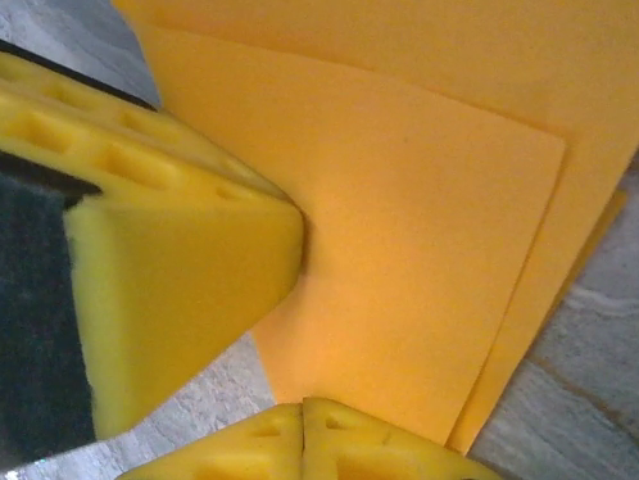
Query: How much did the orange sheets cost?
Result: The photo can't show what the orange sheets cost.
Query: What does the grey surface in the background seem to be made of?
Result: Stone or stone-look tile
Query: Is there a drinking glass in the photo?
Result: No, there is no drinking glass in view.
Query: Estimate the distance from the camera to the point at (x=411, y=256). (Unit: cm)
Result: 7.2 centimetres
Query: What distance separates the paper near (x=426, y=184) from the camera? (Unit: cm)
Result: 6.8 centimetres
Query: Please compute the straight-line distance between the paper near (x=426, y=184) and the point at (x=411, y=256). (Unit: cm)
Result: 1.1 centimetres
